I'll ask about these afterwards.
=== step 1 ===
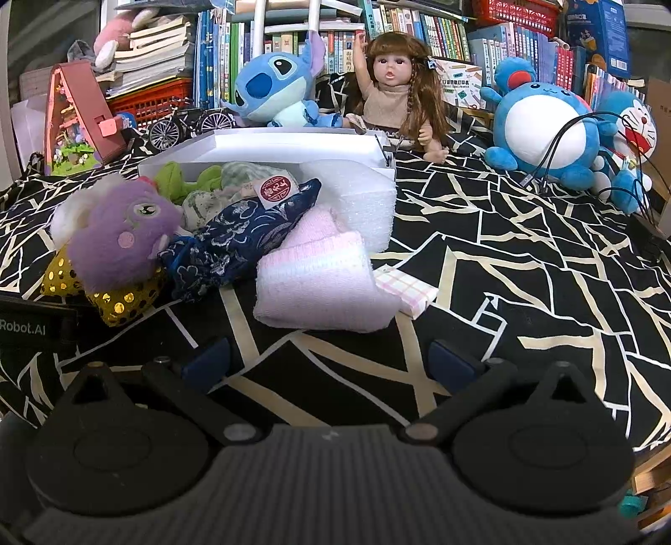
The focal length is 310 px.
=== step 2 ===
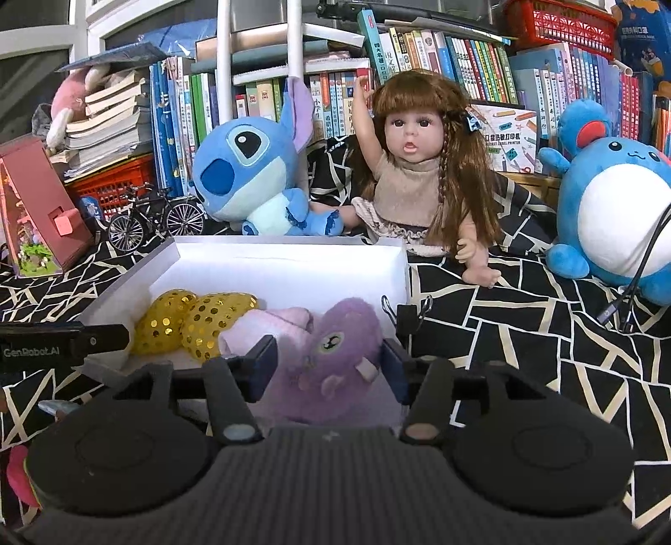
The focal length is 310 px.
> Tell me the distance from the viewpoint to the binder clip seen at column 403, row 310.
22.6 cm.
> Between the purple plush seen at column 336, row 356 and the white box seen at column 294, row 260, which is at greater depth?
The white box.
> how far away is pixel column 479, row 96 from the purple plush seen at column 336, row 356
46.5 cm.
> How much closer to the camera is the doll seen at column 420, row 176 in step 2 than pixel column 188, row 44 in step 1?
13.0 cm.
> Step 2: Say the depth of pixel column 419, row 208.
34.3 cm.
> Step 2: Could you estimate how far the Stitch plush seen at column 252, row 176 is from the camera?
33.2 cm.
